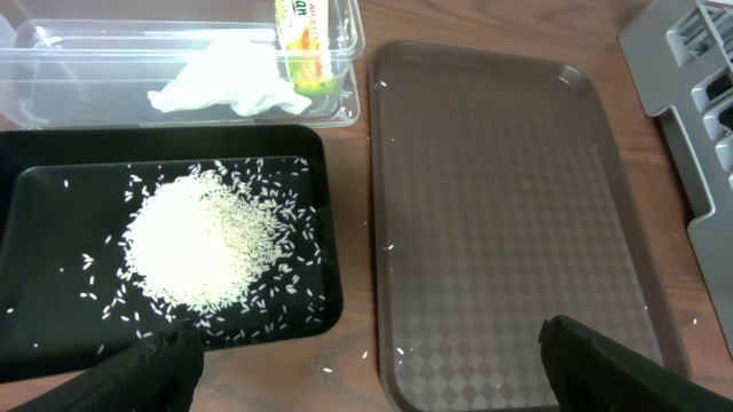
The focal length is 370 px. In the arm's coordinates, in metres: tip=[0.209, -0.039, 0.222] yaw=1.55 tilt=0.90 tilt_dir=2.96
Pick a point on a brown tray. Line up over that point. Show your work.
Brown tray: pixel (512, 247)
Spot straight below the gripper: (308, 362)
Offset right in the picture ≈ 0.196 m
Offset up in the picture ≈ 0.111 m
Picture right, in the arm's axes = (cos(yaw), sin(yaw)) = (cos(1.55), sin(1.55)) = (0.021, 1.000)
Picture up, in the arm's axes = (-sin(yaw), cos(yaw)) = (-1.000, 0.021)
Move = offset right · picture right + offset up · picture up = 0.196 · (0.021, 1.000) + 0.111 · (-1.000, 0.021) = (-0.107, 0.198) m
Goal = tip + move = (0.209, -0.039) + (-0.107, 0.198) = (0.102, 0.159) m
Length of the move = √((-0.107)² + 0.198²) = 0.225 m
Lined up to begin with (within 0.02 m)? 0.225 ≥ 0.02, so no
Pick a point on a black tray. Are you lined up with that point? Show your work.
Black tray: pixel (60, 219)
Spot straight below the gripper: (308, 362)
Offset right in the picture ≈ -0.214 m
Offset up in the picture ≈ 0.106 m
Picture right, in the arm's axes = (cos(yaw), sin(yaw)) = (cos(1.55), sin(1.55)) = (0.021, 1.000)
Picture up, in the arm's axes = (-sin(yaw), cos(yaw)) = (-1.000, 0.021)
Move = offset right · picture right + offset up · picture up = -0.214 · (0.021, 1.000) + 0.106 · (-1.000, 0.021) = (-0.110, -0.212) m
Goal = tip + move = (0.209, -0.039) + (-0.110, -0.212) = (0.099, -0.251) m
Length of the move = √((-0.110)² + (-0.212)²) = 0.239 m
Lined up (within 0.02 m)? 0.239 ≥ 0.02, so no
